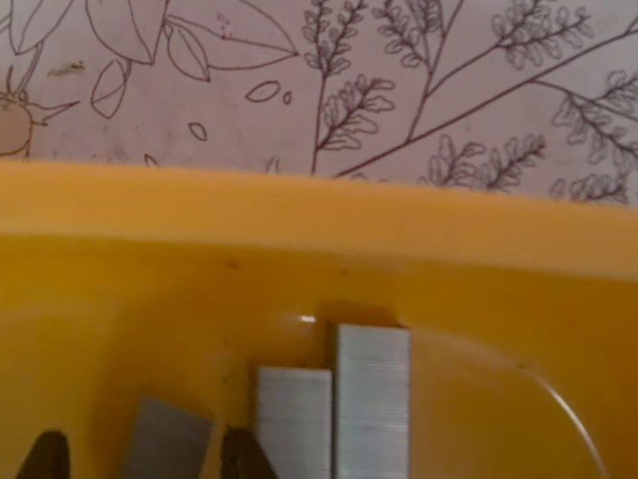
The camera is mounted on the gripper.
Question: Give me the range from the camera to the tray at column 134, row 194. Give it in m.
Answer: approximately 0.049 m

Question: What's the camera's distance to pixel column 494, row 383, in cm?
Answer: approximately 12.6 cm

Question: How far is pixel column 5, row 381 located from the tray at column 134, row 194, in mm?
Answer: approximately 70 mm

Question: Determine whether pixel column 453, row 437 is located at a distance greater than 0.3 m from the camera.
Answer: no

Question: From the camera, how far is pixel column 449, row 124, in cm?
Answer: approximately 12.9 cm

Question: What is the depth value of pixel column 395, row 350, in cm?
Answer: approximately 11.7 cm

